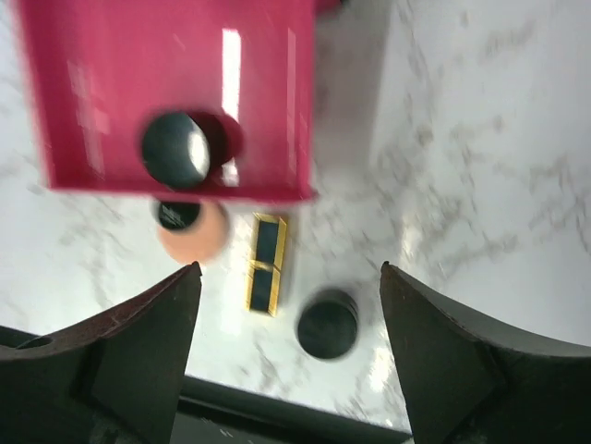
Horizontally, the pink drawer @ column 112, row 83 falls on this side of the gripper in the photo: left
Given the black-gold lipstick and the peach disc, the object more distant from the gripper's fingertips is the peach disc.
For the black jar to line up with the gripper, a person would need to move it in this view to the left.
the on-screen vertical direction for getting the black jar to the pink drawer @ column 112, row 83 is up
